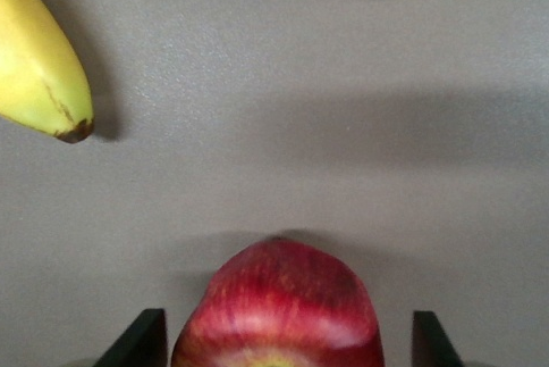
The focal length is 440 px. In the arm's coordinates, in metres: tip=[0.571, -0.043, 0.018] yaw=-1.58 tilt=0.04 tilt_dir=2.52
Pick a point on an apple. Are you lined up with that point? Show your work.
Apple: pixel (279, 353)
Where the gripper would land: (289, 337)
Gap right in the image ≈ 0.002 m
Gap up in the image ≈ 0.016 m (as if seen from straight overhead; perspective puts the point's pixel below the landing spot)
Image right, in the arm's axes = (cos(yaw), sin(yaw)) = (cos(-1.58), sin(-1.58)) = (-0.009, -1.000)
Image up, in the arm's axes = (-sin(yaw), cos(yaw)) = (1.000, -0.009)
Move = gap right · image right + gap up · image up = 0.002 · (-0.009, -1.000) + 0.016 · (1.000, -0.009) = (0.016, -0.002) m
Goal = tip + move = (0.571, -0.043) + (0.016, -0.002) = (0.587, -0.045) m
Length of the move = √(0.016² + (-0.002)²) = 0.016 m
Lined up (within 0.02 m)? 0.016 < 0.02, so yes
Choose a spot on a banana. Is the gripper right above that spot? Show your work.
Banana: pixel (14, 58)
Where the gripper would land: (289, 337)
Gap right in the image ≈ -0.087 m
Gap up in the image ≈ 0.103 m
Image right, in the arm's axes = (cos(yaw), sin(yaw)) = (cos(-1.58), sin(-1.58)) = (-0.009, -1.000)
Image up, in the arm's axes = (-sin(yaw), cos(yaw)) = (1.000, -0.009)
Move = gap right · image right + gap up · image up = -0.087 · (-0.009, -1.000) + 0.103 · (1.000, -0.009) = (0.104, 0.086) m
Goal = tip + move = (0.571, -0.043) + (0.104, 0.086) = (0.675, 0.043) m
Length of the move = √(0.104² + 0.086²) = 0.135 m
Lined up (within 0.02 m)? 0.135 ≥ 0.02, so no
